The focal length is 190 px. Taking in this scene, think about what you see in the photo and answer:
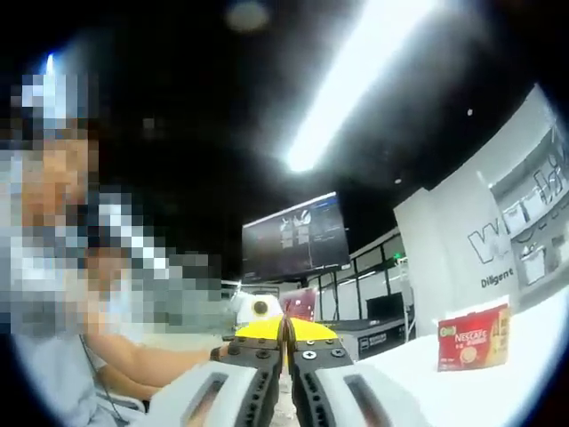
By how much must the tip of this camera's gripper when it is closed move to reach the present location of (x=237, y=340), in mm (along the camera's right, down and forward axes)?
(-35, -1, -49)

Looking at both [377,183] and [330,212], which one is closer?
[330,212]

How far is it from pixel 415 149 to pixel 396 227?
1944 millimetres

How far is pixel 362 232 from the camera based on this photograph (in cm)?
368.9

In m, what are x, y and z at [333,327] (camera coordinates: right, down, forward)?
(0.756, 1.572, 2.651)

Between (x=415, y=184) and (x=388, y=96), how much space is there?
152.9 cm

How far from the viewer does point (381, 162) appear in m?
2.08

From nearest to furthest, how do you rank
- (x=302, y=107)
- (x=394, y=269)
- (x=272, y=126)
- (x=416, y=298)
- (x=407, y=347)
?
(x=407, y=347) < (x=302, y=107) < (x=272, y=126) < (x=416, y=298) < (x=394, y=269)

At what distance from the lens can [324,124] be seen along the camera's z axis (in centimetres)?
148.3

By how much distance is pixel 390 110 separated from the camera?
1.45 m

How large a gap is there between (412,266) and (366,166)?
1.62 metres

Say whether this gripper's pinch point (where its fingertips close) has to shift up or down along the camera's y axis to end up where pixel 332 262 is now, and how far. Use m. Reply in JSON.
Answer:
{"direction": "down", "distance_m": 0.080}

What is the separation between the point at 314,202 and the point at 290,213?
0.14m

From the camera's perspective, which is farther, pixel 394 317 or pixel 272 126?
pixel 394 317

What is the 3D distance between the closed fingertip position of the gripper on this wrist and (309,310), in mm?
661

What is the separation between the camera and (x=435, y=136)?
1.55 m

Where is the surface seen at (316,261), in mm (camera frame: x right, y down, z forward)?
(128, 137, 779)

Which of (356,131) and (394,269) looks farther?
(394,269)

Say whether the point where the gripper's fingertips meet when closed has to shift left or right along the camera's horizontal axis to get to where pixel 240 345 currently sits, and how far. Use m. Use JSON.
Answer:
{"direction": "left", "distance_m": 0.033}

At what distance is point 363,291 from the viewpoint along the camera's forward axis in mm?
4102

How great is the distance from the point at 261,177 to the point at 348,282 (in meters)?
3.56

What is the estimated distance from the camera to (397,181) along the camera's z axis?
7.611 feet

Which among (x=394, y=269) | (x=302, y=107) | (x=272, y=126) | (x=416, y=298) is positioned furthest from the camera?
(x=394, y=269)

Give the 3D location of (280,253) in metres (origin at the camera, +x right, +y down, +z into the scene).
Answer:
(-0.029, 0.118, 0.904)

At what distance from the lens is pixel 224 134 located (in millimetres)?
1784

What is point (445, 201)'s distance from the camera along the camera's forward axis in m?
1.99

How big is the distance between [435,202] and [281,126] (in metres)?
2.42
